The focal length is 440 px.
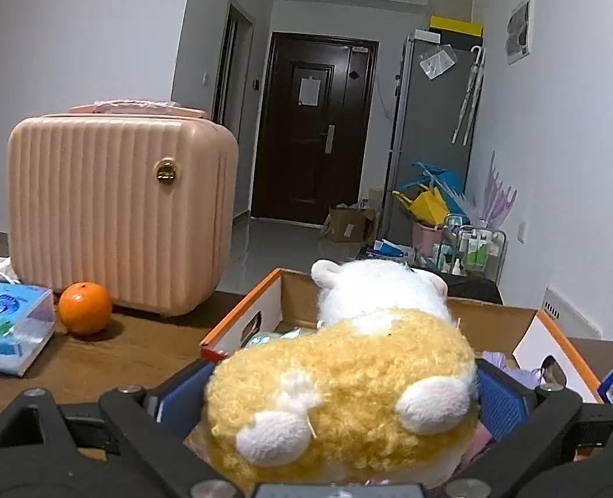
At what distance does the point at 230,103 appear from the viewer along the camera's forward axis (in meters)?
3.899

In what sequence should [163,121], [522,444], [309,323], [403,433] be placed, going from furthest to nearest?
[309,323], [163,121], [403,433], [522,444]

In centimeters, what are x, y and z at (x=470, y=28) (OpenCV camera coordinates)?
(117.5, -164.2, 275.0)

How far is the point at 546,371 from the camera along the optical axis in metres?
0.397

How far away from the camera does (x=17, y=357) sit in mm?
334

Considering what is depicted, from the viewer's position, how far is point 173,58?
2.512 m

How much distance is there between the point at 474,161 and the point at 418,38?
0.955 meters

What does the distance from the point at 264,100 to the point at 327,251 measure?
77.42 inches

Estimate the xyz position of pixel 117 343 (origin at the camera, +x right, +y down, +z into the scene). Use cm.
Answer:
(-20.9, 10.2, 43.8)

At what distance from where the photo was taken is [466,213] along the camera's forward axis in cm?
227.2

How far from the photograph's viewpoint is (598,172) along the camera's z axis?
1.136m

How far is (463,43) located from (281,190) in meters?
2.703

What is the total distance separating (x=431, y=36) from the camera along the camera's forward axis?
8.910ft

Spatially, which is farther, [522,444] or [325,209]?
[325,209]

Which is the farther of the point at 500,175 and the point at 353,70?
the point at 353,70

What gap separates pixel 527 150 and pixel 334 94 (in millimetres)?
3149

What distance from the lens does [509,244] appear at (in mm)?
1897

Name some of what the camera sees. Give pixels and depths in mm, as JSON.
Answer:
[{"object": "open cardboard box", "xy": [252, 312], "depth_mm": 431}, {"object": "yellow-and-white plush toy", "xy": [345, 387], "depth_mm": 114}]
